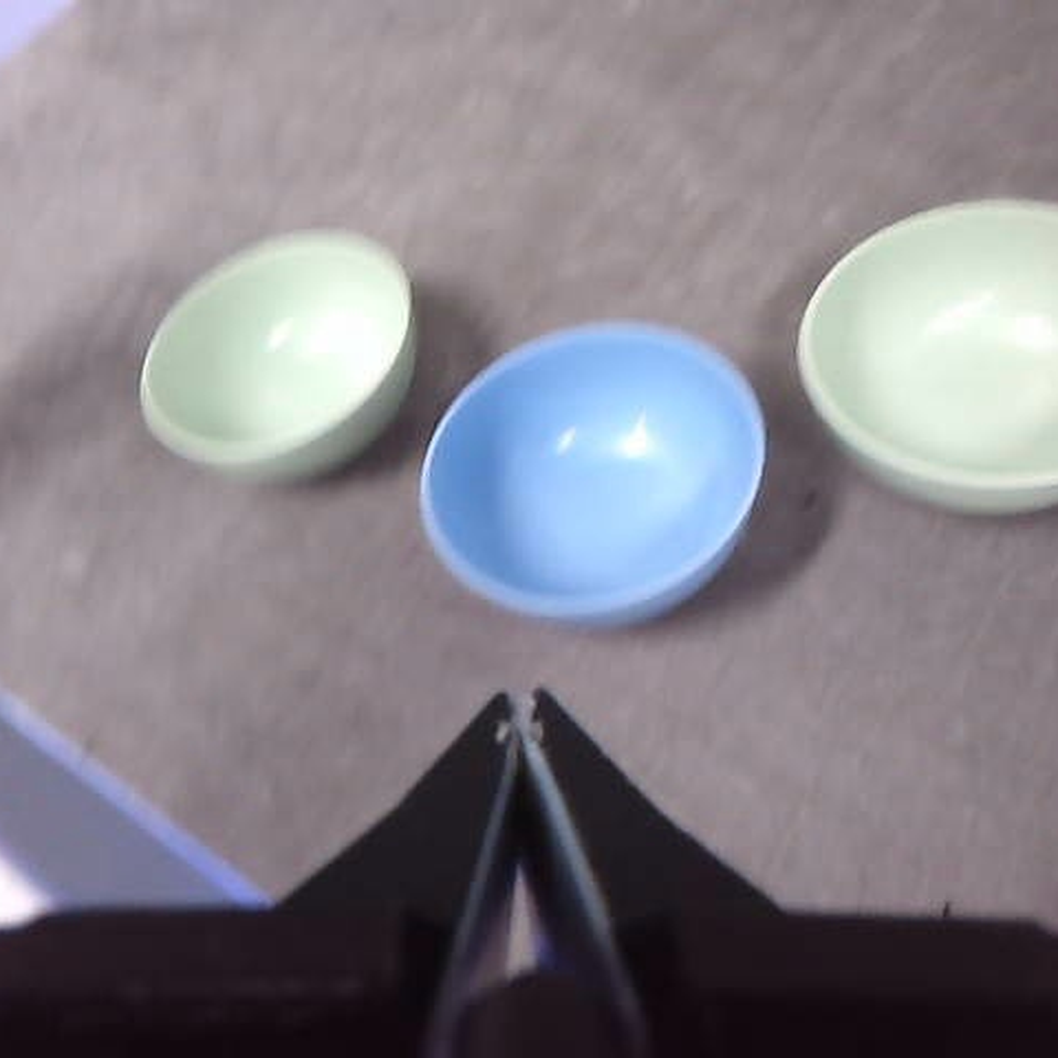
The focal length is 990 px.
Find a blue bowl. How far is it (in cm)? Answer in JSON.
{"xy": [594, 468], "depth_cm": 44.2}
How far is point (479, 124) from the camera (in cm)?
60.3
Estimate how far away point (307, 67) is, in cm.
68.9
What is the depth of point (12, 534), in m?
0.53
